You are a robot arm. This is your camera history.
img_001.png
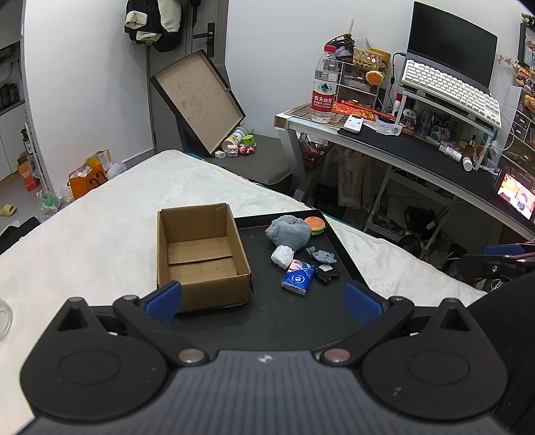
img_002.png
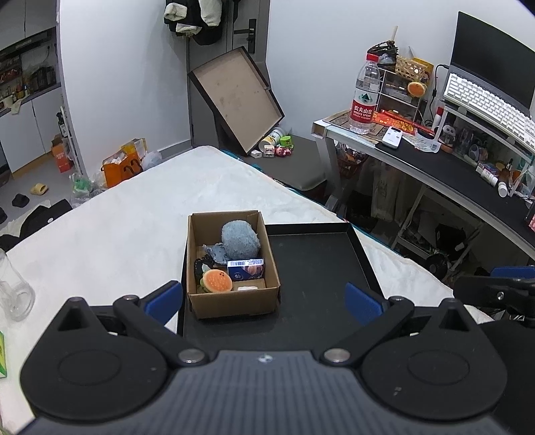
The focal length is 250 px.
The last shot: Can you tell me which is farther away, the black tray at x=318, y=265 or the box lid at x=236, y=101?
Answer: the box lid
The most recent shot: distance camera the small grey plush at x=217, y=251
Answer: approx. 20.8 in
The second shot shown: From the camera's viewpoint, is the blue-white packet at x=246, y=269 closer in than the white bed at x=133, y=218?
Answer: yes
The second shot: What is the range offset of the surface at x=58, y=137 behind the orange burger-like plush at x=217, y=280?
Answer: approx. 41.4 in
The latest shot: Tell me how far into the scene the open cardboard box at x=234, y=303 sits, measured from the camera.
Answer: approx. 15.8 in
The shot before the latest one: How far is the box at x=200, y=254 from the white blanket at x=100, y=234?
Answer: approx. 12.1 in
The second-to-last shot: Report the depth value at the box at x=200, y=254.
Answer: approx. 20.9 in
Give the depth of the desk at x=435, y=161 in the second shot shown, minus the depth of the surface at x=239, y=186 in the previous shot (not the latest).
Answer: -8.4 in
